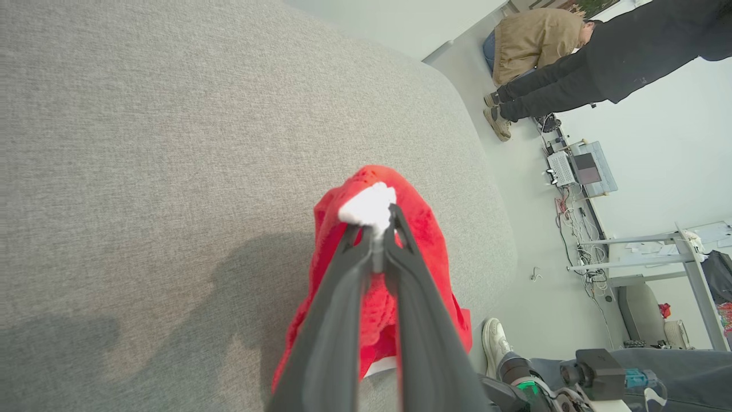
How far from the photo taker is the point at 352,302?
2.62 inches

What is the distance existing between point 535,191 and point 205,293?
2409mm

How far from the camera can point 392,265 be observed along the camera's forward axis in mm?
78

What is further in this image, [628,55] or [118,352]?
[628,55]

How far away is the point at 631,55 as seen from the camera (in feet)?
4.118

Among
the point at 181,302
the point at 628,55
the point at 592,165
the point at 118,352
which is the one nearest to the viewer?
the point at 118,352

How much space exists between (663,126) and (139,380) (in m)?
4.059

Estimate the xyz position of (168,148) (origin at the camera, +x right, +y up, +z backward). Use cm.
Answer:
(-12.8, 3.2, -17.9)

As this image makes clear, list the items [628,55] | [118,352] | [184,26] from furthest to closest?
[628,55]
[184,26]
[118,352]

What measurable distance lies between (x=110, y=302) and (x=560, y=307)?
2.213 metres

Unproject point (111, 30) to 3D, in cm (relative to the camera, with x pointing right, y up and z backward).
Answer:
(-17.0, 11.2, -17.7)

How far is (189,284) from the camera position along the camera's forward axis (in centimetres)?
16.7

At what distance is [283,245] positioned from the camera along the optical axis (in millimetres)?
214

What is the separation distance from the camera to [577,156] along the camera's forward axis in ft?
9.024

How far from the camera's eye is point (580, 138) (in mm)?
3125

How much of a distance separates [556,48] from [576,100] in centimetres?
71.8

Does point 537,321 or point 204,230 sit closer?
point 204,230

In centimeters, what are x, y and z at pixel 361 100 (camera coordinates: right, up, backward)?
(-0.4, 12.0, -34.3)

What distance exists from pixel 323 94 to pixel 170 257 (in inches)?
8.32

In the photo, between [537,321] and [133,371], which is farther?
[537,321]

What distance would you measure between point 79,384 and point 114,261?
60mm

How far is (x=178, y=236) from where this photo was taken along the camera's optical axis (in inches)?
6.66

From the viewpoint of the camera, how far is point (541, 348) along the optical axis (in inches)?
54.80
